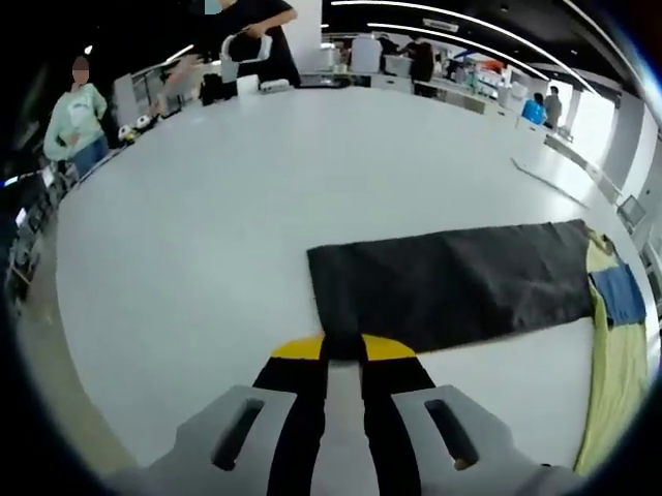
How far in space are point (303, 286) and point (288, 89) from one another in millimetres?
943

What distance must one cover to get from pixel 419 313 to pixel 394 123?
1.384 feet

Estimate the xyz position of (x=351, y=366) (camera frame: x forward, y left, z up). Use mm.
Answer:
(124, -6, -76)

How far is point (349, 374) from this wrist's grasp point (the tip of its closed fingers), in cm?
3.1

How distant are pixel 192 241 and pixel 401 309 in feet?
0.699

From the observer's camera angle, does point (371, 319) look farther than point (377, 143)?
No

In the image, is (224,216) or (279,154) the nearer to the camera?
(224,216)

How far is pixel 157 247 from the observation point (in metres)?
0.188

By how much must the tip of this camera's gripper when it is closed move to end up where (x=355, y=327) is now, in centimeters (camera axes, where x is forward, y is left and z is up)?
(1.6, -1.2, -0.4)

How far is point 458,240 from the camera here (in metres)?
0.178

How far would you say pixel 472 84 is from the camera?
11.252ft

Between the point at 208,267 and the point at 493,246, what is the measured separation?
26.8 centimetres

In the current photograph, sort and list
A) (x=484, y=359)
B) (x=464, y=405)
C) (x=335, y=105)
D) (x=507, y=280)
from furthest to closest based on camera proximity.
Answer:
(x=335, y=105) → (x=507, y=280) → (x=484, y=359) → (x=464, y=405)

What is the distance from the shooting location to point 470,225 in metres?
0.201

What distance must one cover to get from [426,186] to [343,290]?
0.563 feet

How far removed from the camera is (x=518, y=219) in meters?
0.214

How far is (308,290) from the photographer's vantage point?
0.164 m

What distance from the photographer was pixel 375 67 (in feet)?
5.526

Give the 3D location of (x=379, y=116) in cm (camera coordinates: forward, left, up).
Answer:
(44.9, -9.0, 30.5)

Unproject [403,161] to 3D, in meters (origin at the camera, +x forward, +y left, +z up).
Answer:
(0.290, -0.090, 0.120)

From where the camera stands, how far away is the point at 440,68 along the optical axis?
141.15 inches

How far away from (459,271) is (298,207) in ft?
0.566

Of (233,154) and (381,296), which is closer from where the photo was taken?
(381,296)

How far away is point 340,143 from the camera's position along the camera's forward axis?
1.092 feet

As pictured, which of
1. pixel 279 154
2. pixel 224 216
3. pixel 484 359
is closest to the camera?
pixel 484 359

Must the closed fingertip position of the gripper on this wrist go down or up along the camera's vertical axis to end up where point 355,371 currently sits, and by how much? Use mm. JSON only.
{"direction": "down", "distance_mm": 28}

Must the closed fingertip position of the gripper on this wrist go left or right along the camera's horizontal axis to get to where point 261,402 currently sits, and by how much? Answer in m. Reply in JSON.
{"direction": "left", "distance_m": 0.024}
